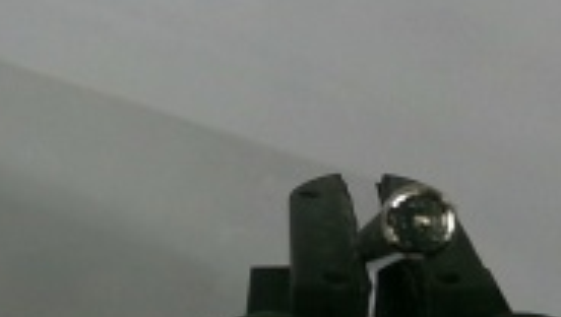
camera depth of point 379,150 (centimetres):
19.7
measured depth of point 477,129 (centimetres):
20.2
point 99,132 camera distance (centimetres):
19.2
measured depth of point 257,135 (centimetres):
19.5
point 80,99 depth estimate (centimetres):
19.5
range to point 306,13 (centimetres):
21.0
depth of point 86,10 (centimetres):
20.4
